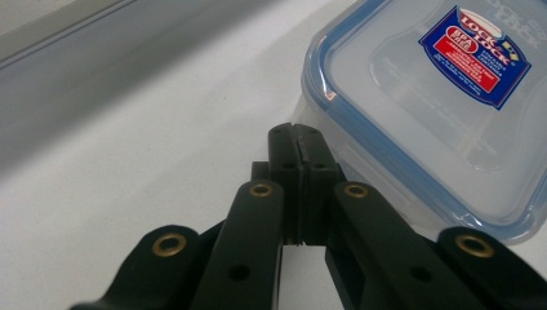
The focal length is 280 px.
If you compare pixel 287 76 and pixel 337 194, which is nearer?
pixel 337 194

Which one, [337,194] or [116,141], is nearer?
[337,194]

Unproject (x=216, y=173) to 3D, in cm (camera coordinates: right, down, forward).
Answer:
(-2.6, 0.8, 12.4)

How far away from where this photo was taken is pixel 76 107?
12.3 cm

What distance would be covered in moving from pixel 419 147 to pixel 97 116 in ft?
0.427

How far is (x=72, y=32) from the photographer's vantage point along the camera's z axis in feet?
0.442

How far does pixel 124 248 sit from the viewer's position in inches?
4.28

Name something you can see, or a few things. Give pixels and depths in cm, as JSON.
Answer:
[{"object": "shiny printed paper-like label", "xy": [475, 54], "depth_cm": 10.2}, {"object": "food container", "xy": [445, 110], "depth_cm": 9.2}]

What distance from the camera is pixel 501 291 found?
4.9cm

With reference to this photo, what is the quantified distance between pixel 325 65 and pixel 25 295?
0.132m

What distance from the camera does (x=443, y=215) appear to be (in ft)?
0.274

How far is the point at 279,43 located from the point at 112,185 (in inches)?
4.26

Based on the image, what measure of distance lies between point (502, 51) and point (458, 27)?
1.9 centimetres

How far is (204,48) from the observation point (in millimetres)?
144

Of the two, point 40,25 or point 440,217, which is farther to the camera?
point 40,25

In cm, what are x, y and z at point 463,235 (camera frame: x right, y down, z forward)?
(4.2, 1.8, 6.2)

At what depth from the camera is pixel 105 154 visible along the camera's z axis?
4.68 inches

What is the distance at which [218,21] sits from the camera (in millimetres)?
151
